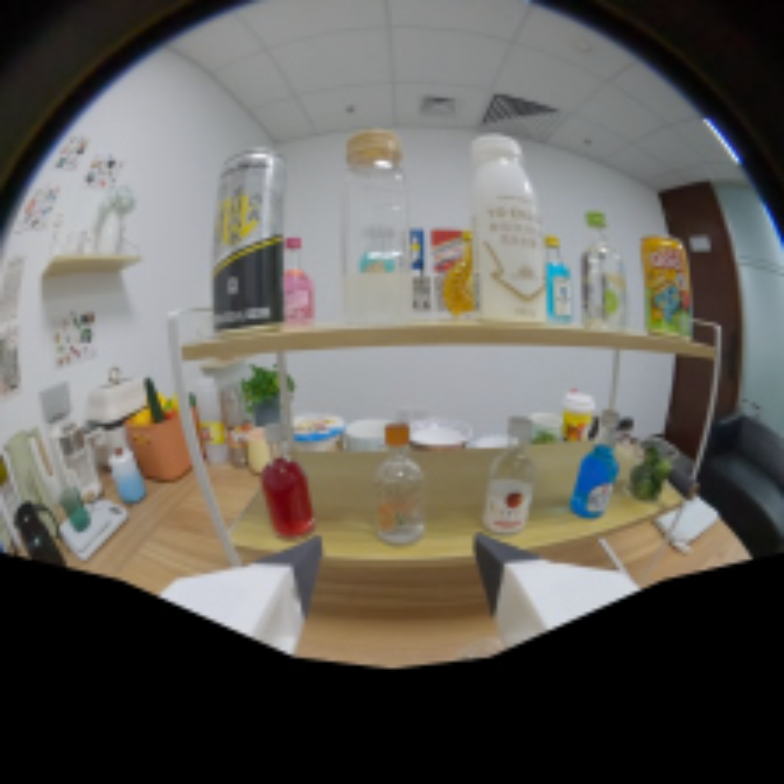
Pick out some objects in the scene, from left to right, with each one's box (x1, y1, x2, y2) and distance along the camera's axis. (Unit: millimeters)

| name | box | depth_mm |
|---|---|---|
| orange basket | [126, 416, 192, 483] | 540 |
| black and silver can | [214, 147, 284, 329] | 160 |
| green potted plant | [242, 364, 294, 427] | 1357 |
| red liquid bottle | [259, 424, 315, 539] | 221 |
| pink bottle | [284, 238, 315, 326] | 289 |
| clear glass bottle | [343, 130, 413, 326] | 168 |
| clear glass bottle | [374, 424, 424, 546] | 211 |
| clear glass bottle | [472, 133, 546, 322] | 168 |
| clear glass bottle | [483, 416, 536, 536] | 212 |
| clear glass bottle | [546, 234, 574, 326] | 268 |
| blue bottle | [570, 410, 620, 518] | 217 |
| clear glass bottle | [581, 214, 626, 332] | 169 |

